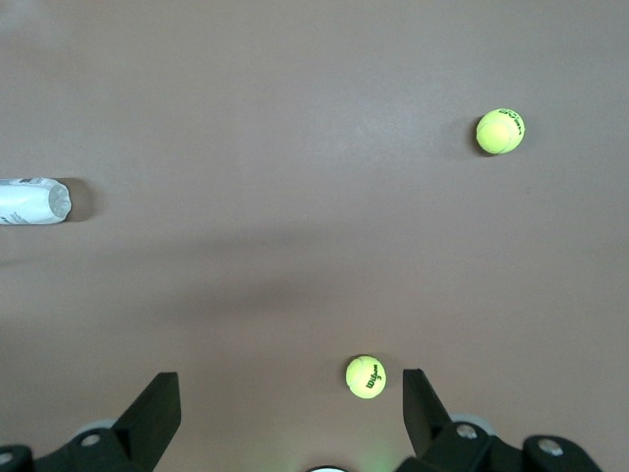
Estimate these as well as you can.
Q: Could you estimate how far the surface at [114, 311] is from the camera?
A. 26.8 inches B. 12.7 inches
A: A
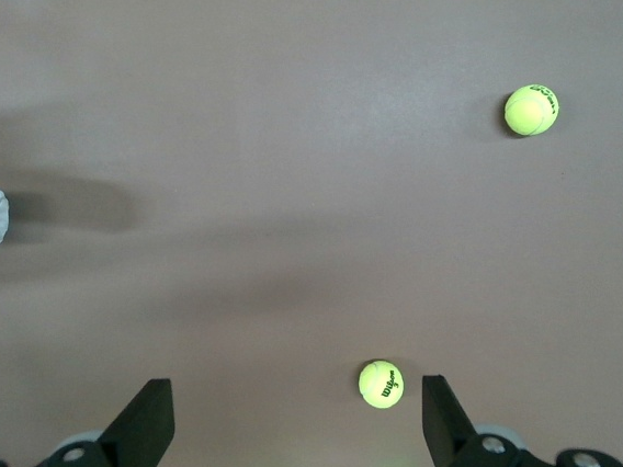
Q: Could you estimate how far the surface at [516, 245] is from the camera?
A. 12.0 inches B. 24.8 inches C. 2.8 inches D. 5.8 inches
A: B
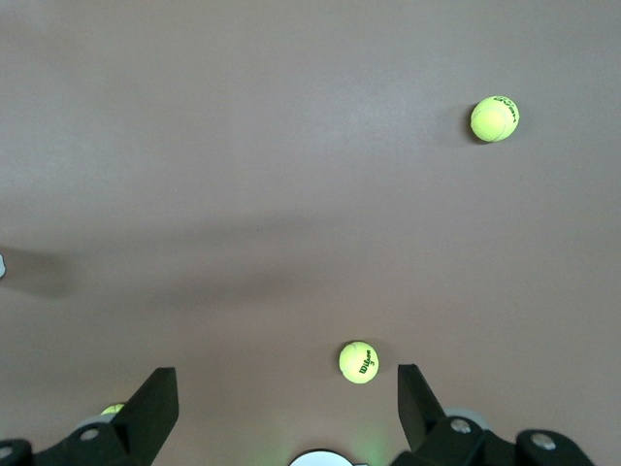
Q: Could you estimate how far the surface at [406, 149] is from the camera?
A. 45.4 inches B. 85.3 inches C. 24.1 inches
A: C
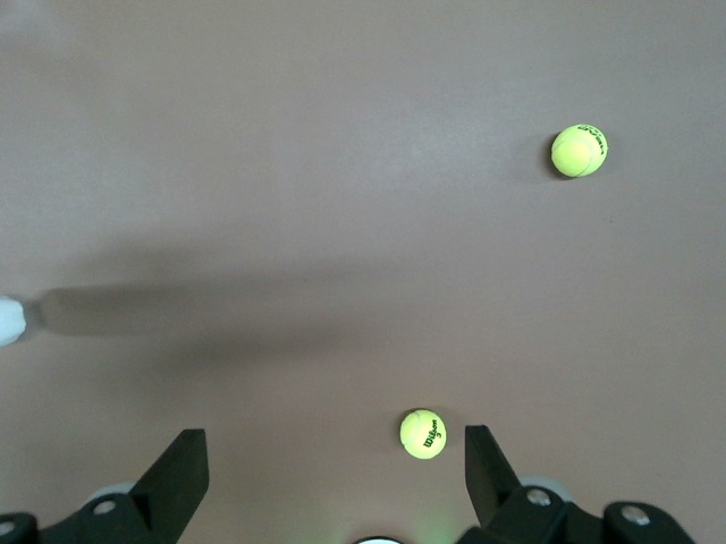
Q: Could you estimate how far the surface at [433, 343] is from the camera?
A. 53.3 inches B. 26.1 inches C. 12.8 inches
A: B
